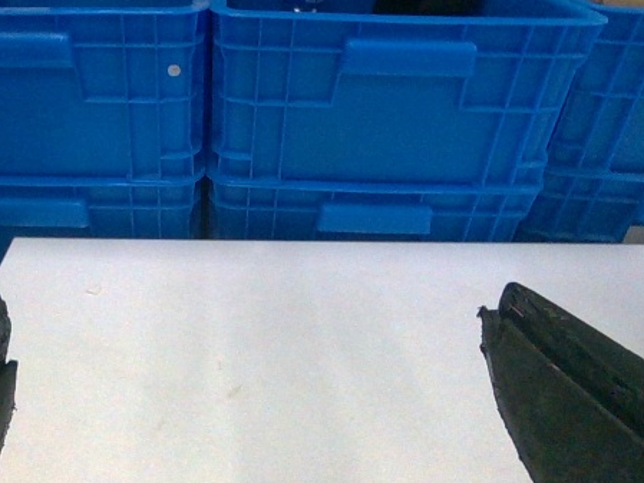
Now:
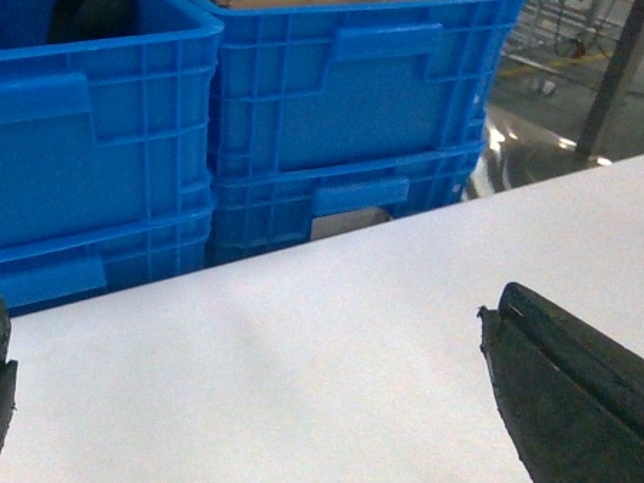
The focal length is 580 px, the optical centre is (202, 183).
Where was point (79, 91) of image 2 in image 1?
[468, 58]
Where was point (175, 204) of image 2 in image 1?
[509, 176]
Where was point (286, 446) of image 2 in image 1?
hidden
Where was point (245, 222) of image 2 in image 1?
[558, 212]
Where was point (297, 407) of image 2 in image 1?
hidden
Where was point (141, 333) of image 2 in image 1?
[463, 278]
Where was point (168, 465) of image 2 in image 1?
hidden
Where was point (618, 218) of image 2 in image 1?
out of view
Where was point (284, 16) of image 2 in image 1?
out of view
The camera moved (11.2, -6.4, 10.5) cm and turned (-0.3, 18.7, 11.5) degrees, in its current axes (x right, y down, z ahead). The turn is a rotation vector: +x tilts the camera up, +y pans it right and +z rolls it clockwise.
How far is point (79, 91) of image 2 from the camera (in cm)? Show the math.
Same point in image 1: (468, 58)
Lens distortion: small
Corrected for the turn = (468, 58) rotated by (0.3, -18.7, -11.5) degrees = (236, 36)
Parallax in x = 236 - 79 = 157 px
Pixels from centre = 236 - 202 = 34 px
Depth = (focal length * move right - pixels from centre * move ahead) / parallax = (580 * 11.2 - 34 * 10.5) / 157 = (6496 - 357) / 157 = 6139 / 157 = 39.1 cm
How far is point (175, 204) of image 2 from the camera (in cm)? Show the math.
Same point in image 1: (509, 176)
Lens distortion: small
Corrected for the turn = (509, 176) rotated by (0.3, -18.7, -11.5) degrees = (290, 137)
Parallax in x = 290 - 175 = 115 px
Pixels from centre = 290 - 202 = 88 px
Depth = (focal length * move right - pixels from centre * move ahead) / parallax = (580 * 11.2 - 88 * 10.5) / 115 = (6496 - 924) / 115 = 5572 / 115 = 48.5 cm
